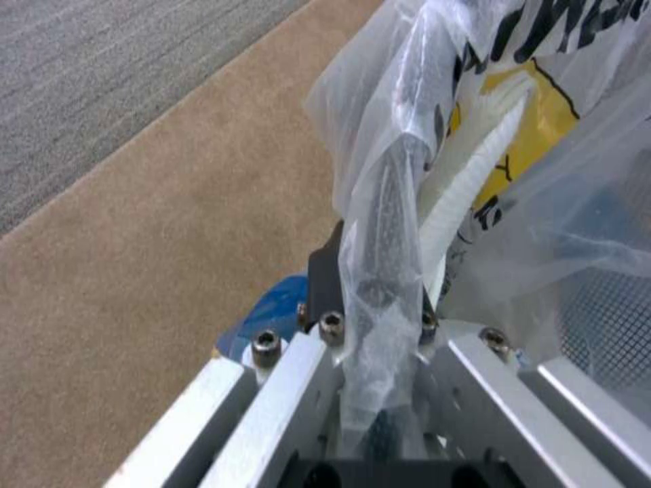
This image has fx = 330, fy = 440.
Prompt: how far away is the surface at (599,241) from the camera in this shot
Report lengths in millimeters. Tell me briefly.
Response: The surface at (599,241) appears at a camera distance of 197mm.

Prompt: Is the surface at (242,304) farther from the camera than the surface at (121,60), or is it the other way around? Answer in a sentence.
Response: Between the surface at (242,304) and the surface at (121,60), the greater distance from the camera belongs to the surface at (121,60).

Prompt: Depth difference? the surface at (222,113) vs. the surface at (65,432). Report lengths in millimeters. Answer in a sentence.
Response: Compared with the surface at (65,432), the surface at (222,113) is farther from the lens by 260mm.

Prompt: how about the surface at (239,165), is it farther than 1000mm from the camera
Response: no

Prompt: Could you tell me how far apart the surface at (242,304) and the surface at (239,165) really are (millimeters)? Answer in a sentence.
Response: The Euclidean distance from the surface at (242,304) to the surface at (239,165) measures 212mm.

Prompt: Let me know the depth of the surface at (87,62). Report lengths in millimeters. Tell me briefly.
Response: Measured from the camera, the surface at (87,62) is 629mm away.

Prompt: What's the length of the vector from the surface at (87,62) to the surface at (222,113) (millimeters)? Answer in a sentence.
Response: As the crow flies, the surface at (87,62) to the surface at (222,113) is 259mm.

